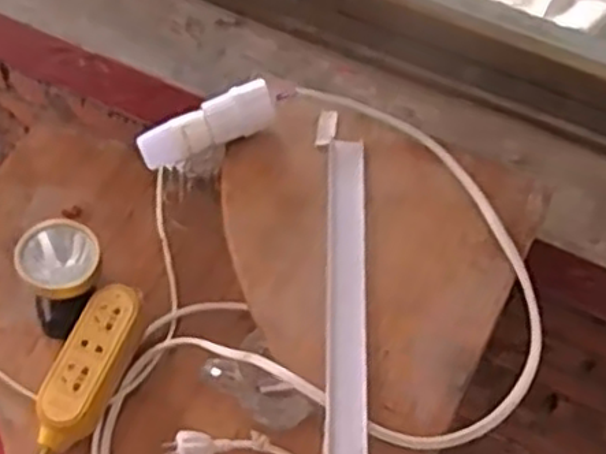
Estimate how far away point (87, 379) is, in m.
0.798
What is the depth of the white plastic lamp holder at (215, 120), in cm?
72.7
